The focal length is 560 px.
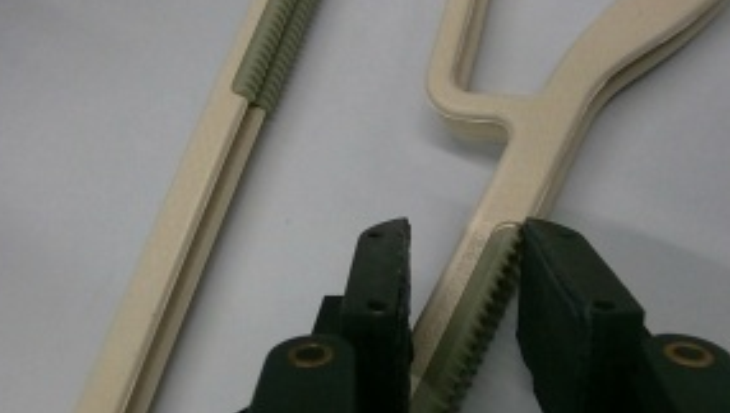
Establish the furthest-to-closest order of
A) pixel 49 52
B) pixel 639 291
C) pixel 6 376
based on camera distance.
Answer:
pixel 49 52
pixel 6 376
pixel 639 291

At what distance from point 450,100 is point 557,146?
0.092 ft

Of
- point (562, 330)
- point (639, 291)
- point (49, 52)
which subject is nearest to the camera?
point (562, 330)

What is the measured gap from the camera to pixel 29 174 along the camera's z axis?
0.18 metres

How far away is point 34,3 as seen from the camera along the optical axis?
22.6 centimetres

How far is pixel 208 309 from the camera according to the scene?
0.13m

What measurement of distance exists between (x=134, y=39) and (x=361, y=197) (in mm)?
109

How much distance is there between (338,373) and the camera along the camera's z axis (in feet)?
0.21

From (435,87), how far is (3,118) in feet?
0.51

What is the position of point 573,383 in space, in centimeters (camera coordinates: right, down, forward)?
(2.7, 2.3, 6.8)

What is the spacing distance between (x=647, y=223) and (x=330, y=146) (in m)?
0.08

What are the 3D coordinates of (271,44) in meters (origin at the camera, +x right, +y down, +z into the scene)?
(-0.024, -0.043, 0.153)

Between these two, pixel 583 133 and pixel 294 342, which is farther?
pixel 583 133

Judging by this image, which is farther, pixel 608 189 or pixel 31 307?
pixel 31 307

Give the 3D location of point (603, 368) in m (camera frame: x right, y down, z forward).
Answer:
(0.030, 0.020, 0.065)

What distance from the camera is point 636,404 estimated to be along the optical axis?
0.06 meters

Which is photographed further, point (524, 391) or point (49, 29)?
point (49, 29)

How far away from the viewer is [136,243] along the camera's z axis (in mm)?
152

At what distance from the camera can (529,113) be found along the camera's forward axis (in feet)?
0.37

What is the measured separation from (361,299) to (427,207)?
0.177 feet

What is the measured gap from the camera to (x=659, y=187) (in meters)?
0.11

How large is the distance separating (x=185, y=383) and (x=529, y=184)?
8.8cm

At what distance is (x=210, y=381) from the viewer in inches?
4.94
